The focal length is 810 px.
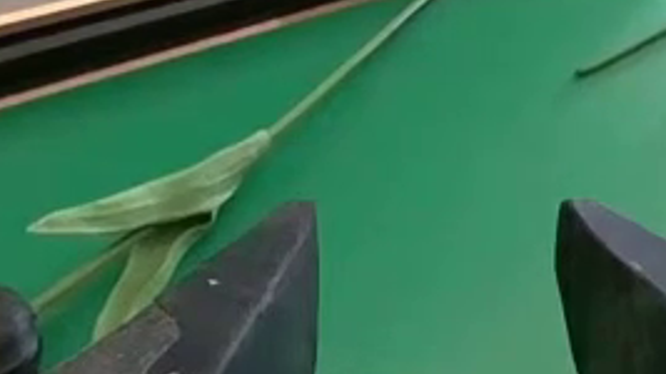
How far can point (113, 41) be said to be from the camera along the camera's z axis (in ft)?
1.093

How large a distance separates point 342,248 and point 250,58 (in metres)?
0.103

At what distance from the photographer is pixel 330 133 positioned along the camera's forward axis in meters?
0.340

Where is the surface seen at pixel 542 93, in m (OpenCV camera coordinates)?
(0.101, -0.045, 0.383)

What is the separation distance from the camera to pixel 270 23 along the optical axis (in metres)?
0.375

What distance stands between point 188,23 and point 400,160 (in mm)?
110

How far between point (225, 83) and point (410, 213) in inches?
3.79

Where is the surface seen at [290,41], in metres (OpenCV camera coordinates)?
(-0.019, -0.068, 0.370)

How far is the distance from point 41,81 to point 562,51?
0.249 meters

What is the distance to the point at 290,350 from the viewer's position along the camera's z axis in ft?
0.278

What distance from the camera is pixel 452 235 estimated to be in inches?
12.58

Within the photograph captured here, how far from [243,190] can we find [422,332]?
3.37 inches

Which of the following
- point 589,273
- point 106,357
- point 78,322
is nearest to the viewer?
point 106,357

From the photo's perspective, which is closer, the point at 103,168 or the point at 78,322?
the point at 78,322

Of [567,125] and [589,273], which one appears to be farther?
[567,125]

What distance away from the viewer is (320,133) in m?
0.338

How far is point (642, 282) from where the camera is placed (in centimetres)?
7.9

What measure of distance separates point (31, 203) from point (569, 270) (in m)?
0.234

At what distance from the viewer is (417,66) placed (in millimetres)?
376

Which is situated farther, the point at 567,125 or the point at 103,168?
the point at 567,125

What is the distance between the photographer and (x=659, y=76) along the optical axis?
16.12 inches

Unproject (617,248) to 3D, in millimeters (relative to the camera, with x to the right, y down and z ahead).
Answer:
(30, 6, 86)

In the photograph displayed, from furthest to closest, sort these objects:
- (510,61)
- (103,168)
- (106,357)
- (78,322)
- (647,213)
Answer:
(510,61) > (647,213) > (103,168) > (78,322) > (106,357)
